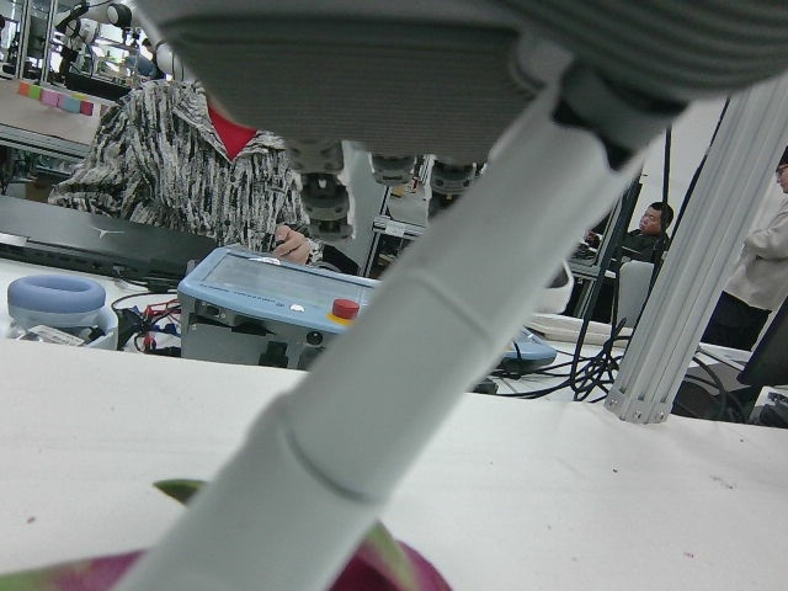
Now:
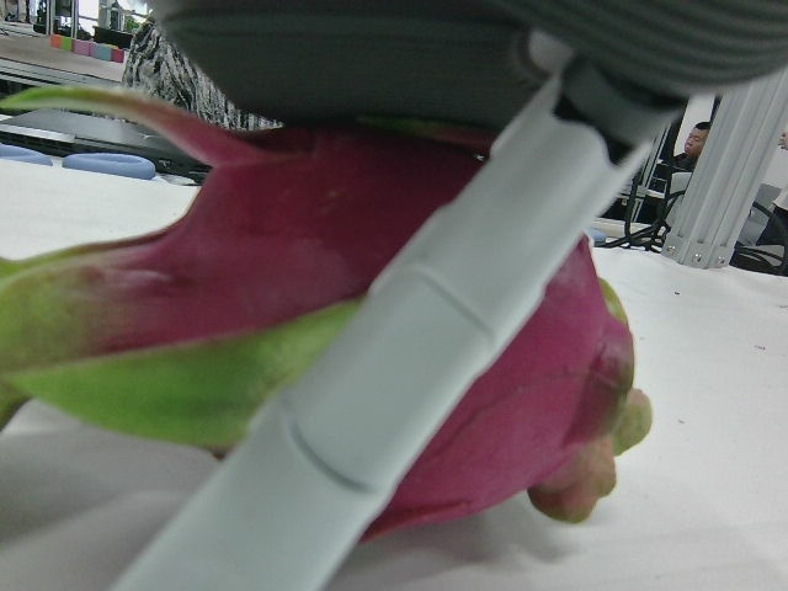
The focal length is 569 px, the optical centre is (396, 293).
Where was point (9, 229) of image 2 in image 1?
out of view
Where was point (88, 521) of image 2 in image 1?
out of view
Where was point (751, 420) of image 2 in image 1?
out of view
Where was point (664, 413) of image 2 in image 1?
out of view
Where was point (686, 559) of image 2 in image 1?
out of view
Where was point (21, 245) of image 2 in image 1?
out of view
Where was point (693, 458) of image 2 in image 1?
out of view
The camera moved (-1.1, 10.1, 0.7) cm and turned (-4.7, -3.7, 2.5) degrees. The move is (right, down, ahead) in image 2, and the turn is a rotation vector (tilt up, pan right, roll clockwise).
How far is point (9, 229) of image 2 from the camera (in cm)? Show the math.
Same point in image 1: out of view, so can't triangulate
Estimated depth: about 28.4 cm
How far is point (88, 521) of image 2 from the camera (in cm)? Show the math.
Same point in image 1: out of view, so can't triangulate
Estimated depth: about 13.2 cm
